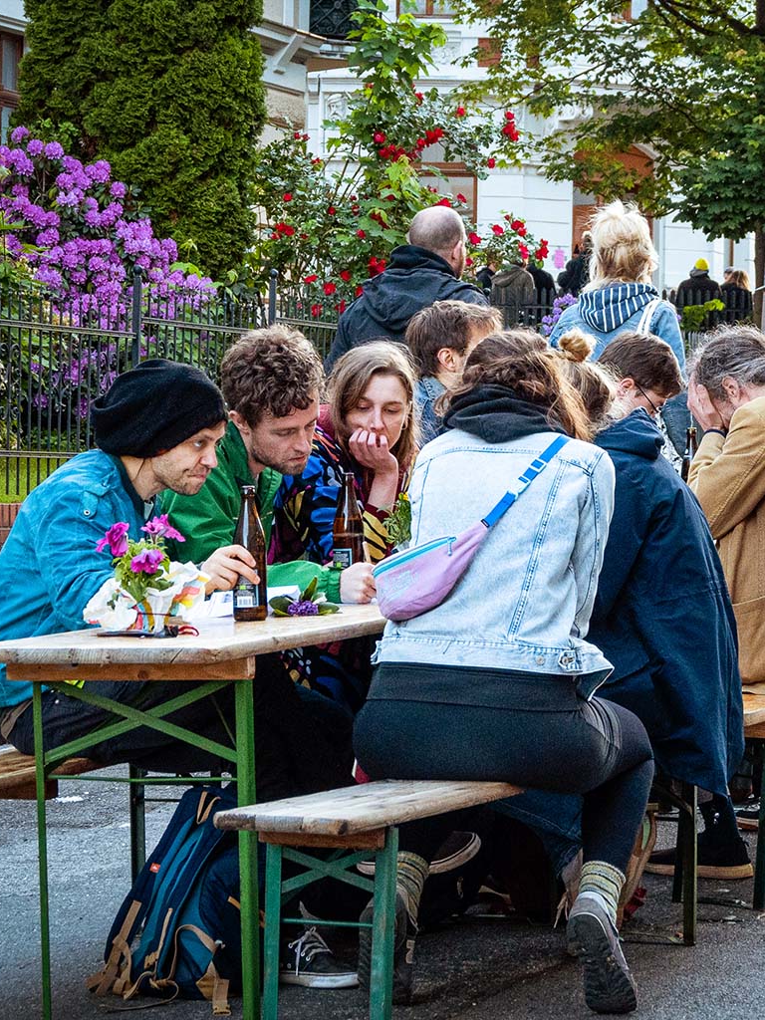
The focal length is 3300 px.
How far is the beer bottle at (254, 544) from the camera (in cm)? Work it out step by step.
Edges: (250, 485), (250, 621)
Real size ≈ 36.5 cm
Size in pixels = 621 − 485 = 136 px
Distance from the camera = focal length × real size / size in pixels = 3300 × 36.5 / 136 = 885.7 cm
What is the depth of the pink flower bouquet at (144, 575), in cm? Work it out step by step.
Edges: (89, 599), (204, 599)
Real size ≈ 27.7 cm
Size in pixels = 204 − 89 = 115 px
Distance from the camera = focal length × real size / size in pixels = 3300 × 27.7 / 115 = 794.9 cm
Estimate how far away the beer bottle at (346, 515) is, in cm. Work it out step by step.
Edges: (345, 472), (349, 567)
Real size ≈ 30.7 cm
Size in pixels = √((349 − 345)² + (567 − 472)²) = 95 px
Distance from the camera = focal length × real size / size in pixels = 3300 × 30.7 / 95 = 1066.4 cm
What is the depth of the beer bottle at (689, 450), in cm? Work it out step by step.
Edges: (694, 426), (685, 480)
Real size ≈ 26.6 cm
Size in pixels = √((694 − 685)² + (480 − 426)²) = 55 px
Distance from the camera = focal length × real size / size in pixels = 3300 × 26.6 / 55 = 1596.0 cm
